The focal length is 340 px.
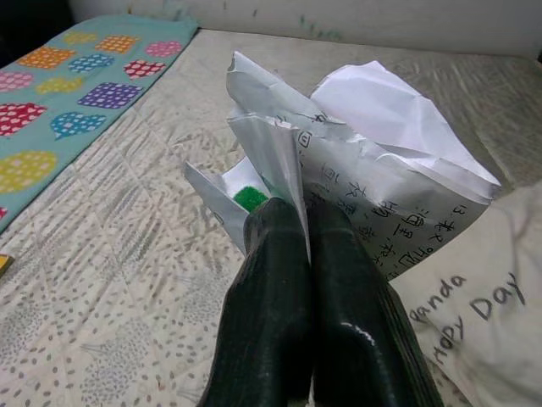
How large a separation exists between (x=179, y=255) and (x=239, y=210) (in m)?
0.46

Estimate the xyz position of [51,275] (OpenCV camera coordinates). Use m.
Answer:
(-0.323, 0.109, 0.509)

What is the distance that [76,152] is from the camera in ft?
2.38

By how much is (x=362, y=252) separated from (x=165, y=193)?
608 mm

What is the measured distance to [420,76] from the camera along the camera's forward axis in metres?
1.03

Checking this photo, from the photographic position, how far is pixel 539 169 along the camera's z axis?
73.4 cm

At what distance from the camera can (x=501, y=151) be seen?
2.544 ft

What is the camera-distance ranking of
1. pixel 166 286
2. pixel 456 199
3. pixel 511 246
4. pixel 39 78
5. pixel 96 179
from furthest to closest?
pixel 39 78
pixel 96 179
pixel 166 286
pixel 511 246
pixel 456 199

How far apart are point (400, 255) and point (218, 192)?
5.7 centimetres

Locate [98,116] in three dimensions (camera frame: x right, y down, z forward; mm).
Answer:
(-413, -205, 830)

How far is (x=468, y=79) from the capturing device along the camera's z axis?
3.379 feet

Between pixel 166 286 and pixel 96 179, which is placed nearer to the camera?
pixel 166 286

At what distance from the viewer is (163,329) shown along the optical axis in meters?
0.45

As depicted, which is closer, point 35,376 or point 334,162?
point 334,162

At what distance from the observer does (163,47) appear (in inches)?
44.66

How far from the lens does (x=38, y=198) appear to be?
625 millimetres

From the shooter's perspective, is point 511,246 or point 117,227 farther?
point 117,227

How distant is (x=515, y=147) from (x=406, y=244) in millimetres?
882

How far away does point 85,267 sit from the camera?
0.52 m

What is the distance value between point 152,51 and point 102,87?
0.846 ft

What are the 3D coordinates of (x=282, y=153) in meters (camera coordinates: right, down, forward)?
(0.003, -0.012, 0.086)

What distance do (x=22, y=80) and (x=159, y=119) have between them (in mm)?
452

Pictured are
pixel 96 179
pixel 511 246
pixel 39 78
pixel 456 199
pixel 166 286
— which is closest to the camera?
pixel 456 199
